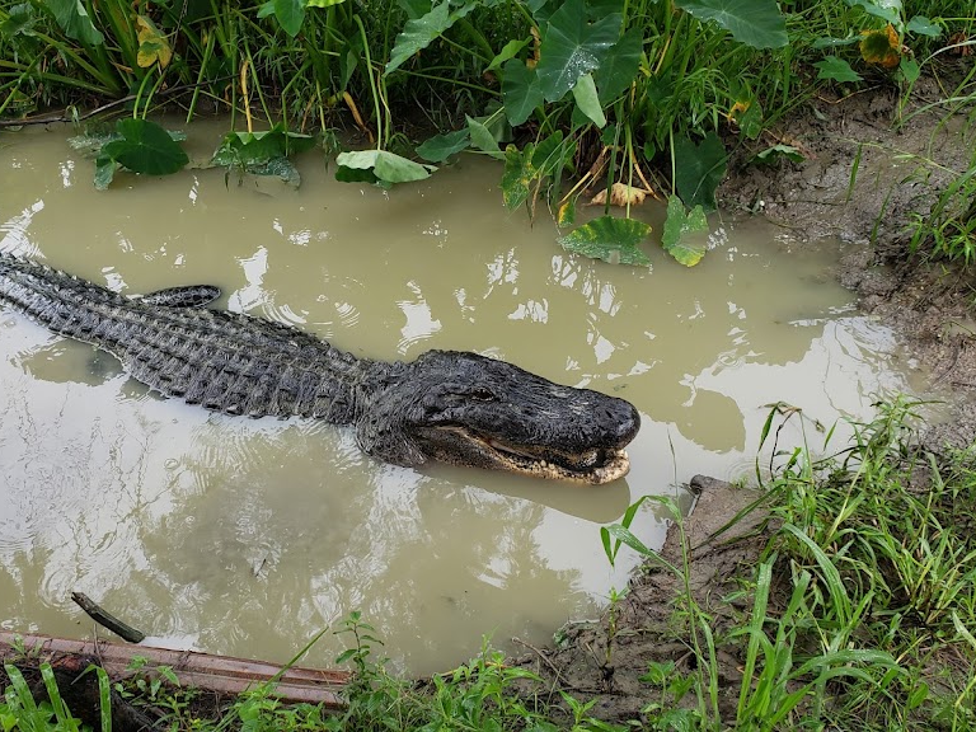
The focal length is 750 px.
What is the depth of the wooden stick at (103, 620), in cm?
259.5
